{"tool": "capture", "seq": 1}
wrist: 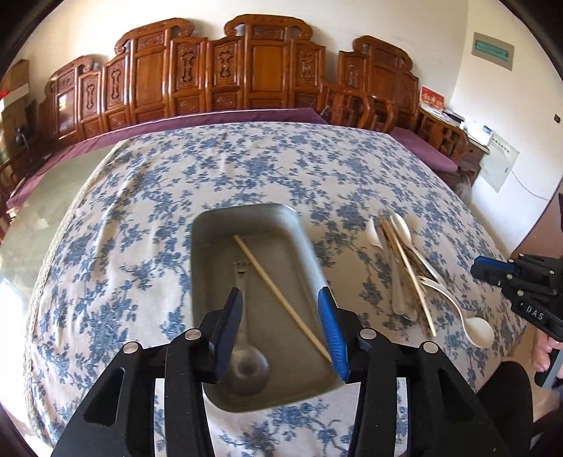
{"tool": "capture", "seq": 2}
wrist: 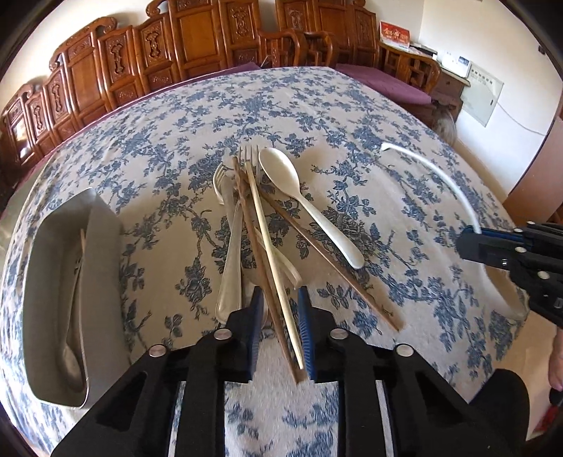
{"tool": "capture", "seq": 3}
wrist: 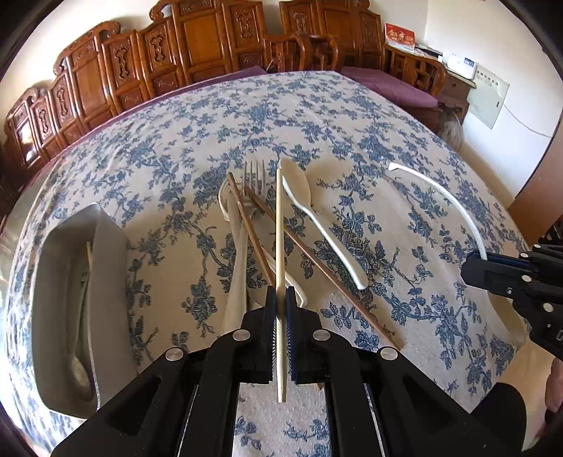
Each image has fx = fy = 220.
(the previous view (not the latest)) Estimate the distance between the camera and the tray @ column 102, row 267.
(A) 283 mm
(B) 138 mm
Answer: (B)
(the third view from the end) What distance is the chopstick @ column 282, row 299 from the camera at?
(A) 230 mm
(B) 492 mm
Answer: (A)
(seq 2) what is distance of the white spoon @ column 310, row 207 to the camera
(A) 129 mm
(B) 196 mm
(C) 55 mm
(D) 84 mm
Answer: (B)
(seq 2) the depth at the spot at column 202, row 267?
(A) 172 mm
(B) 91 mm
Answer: (A)
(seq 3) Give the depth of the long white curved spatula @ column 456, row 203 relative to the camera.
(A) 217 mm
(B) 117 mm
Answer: (A)
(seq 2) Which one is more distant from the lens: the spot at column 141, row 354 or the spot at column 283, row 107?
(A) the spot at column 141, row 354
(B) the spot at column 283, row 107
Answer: (B)
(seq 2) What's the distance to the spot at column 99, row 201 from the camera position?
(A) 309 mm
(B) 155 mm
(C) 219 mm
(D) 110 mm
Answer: (B)
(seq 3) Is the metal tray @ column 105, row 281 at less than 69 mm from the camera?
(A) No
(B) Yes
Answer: (A)
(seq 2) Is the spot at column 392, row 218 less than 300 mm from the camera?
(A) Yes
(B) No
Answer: (A)
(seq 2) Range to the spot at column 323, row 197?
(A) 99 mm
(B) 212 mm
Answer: (B)
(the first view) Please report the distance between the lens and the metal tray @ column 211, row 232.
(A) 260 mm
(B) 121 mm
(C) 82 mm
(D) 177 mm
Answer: (A)
